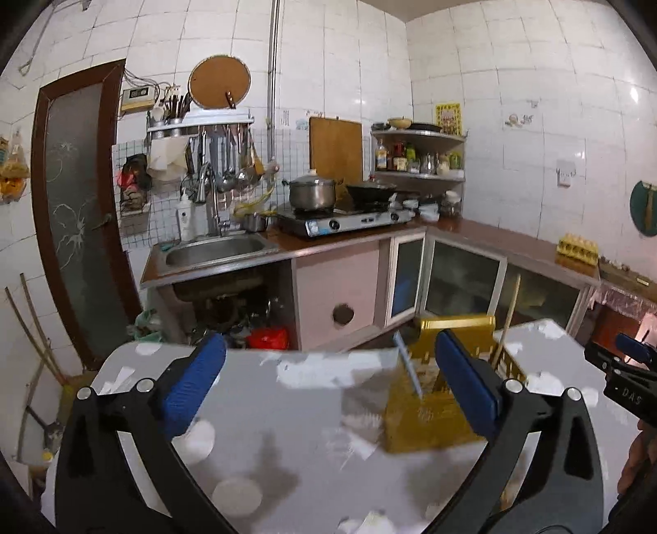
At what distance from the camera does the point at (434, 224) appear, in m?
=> It's about 1.548m away.
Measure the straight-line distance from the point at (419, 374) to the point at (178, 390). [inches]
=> 11.4in
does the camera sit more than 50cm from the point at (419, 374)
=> no
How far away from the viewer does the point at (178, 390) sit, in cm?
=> Roughly 6.7cm from the viewpoint.
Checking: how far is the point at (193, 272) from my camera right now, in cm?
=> The depth is 80.5cm.
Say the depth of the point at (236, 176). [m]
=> 1.258m.
